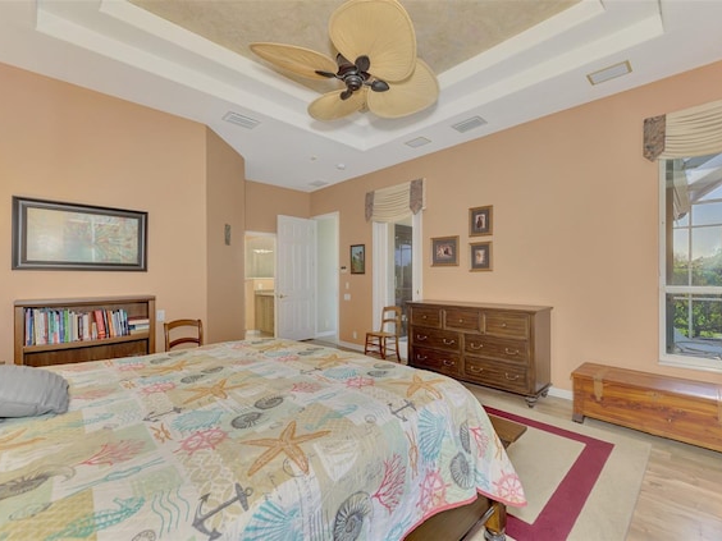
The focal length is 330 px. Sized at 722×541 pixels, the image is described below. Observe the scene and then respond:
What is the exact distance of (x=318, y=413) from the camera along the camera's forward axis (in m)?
1.30

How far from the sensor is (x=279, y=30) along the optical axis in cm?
273

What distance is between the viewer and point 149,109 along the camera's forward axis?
3.39 metres

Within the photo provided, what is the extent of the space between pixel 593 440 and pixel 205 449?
110 inches

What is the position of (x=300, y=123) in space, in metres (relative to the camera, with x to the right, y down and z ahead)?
(-0.66, -1.64, 3.73)

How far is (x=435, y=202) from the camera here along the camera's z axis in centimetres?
445

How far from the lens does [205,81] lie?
122 inches

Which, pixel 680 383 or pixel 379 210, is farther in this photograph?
pixel 379 210

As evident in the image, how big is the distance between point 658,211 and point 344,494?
3408 mm

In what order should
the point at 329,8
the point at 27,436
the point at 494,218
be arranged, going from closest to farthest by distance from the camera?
the point at 27,436, the point at 329,8, the point at 494,218

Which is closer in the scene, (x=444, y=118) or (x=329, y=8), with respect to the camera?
(x=329, y=8)

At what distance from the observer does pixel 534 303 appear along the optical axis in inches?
139

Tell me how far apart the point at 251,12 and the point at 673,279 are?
13.4 ft

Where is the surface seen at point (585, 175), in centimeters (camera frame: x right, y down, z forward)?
(224, -94, 320)

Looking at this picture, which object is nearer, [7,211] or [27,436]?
[27,436]

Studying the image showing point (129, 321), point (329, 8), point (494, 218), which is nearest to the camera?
point (329, 8)

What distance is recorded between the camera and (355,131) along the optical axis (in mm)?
4214

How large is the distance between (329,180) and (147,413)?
498 cm

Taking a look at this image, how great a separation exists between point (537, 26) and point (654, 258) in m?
2.21

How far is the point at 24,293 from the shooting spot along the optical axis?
2.83 metres

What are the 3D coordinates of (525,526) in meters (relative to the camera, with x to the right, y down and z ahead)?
(0.86, 1.34, 1.70)

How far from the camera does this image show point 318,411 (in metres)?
1.32

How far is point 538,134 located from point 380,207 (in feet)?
7.66
